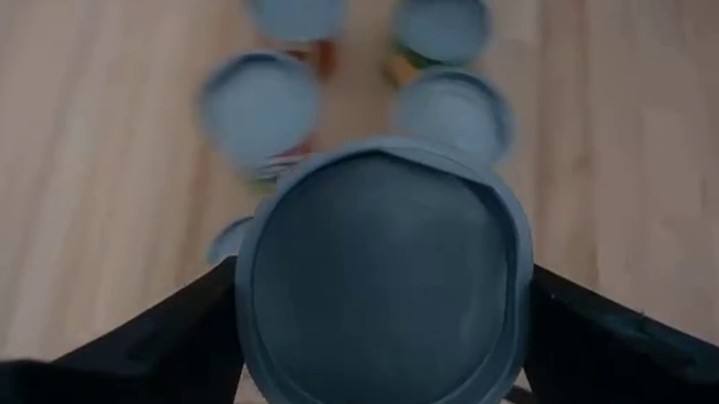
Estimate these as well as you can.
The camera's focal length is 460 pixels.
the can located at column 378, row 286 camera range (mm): 103
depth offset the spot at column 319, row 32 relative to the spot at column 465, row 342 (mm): 185
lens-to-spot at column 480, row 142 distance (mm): 247
